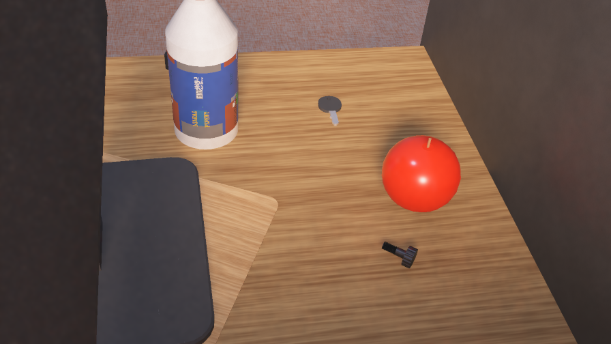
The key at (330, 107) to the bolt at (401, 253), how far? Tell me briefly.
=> 8.9 inches
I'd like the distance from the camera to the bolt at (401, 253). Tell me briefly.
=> About 23.4 inches.
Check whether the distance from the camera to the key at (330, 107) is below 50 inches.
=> Yes
